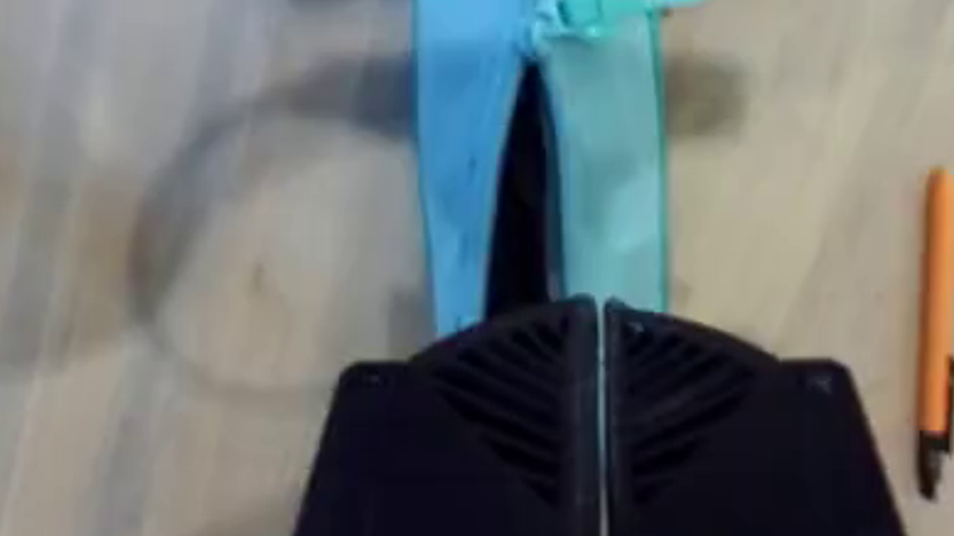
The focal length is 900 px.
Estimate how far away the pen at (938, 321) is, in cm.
39.7
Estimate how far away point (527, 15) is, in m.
0.25
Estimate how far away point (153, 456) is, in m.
0.36
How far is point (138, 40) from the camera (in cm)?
32.5
